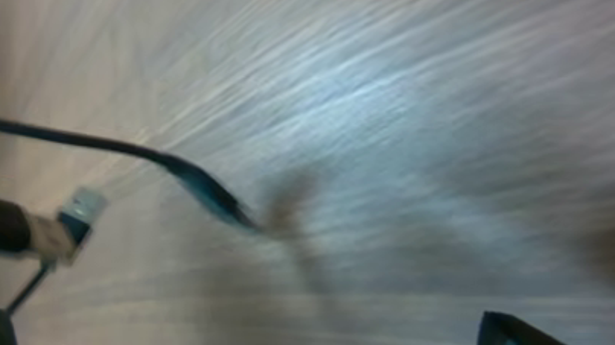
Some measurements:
Of the two, point (571, 237) and point (302, 82), which is closest to the camera? Reply in plain English. Answer: Comparing point (571, 237) and point (302, 82), the smaller distance from the camera belongs to point (571, 237).
depth check: point (233, 139) vs point (579, 11), which is farther
Reply in plain English. Answer: Measured from the camera, the farther of point (233, 139) and point (579, 11) is point (233, 139).
What distance separates point (510, 3) from the camera? Use m. Reply in plain English. Answer: From where the picture was taken, point (510, 3) is about 0.124 metres away.
